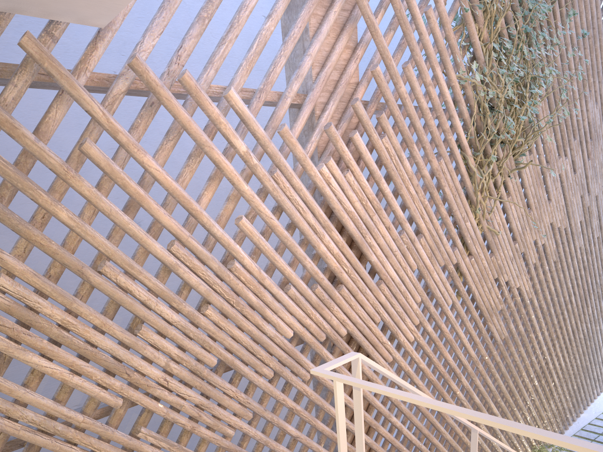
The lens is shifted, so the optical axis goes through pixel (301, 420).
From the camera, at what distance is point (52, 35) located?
1.02m

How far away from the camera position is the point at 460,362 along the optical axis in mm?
2779

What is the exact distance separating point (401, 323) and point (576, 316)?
2623 millimetres

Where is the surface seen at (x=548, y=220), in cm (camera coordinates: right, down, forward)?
(156, -127, 307)

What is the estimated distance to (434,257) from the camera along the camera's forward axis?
2.21 m

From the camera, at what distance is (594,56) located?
3.01 meters

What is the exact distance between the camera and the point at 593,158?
11.2 ft

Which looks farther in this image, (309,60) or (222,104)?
(309,60)

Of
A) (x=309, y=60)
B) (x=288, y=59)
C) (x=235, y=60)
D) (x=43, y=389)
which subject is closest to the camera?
(x=309, y=60)

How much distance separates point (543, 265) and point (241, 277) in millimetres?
2574

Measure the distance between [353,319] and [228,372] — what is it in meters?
1.67

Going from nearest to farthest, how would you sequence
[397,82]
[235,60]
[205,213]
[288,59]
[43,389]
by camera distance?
1. [205,213]
2. [288,59]
3. [397,82]
4. [43,389]
5. [235,60]

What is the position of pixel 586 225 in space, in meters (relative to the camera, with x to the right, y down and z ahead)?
(2.16, -1.48, 3.67)

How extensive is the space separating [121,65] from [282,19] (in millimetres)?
1349

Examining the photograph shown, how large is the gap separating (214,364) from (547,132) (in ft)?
8.52

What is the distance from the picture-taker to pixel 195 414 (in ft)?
4.72

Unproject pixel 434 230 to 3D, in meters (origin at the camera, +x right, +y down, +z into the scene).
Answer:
(0.59, -0.85, 2.16)

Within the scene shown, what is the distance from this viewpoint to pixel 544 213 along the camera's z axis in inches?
119

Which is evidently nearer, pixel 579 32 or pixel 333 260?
pixel 333 260

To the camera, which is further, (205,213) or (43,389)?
(43,389)

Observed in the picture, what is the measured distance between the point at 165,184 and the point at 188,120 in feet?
0.56

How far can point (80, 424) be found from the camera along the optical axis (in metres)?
1.20

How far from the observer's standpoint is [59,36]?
104 cm
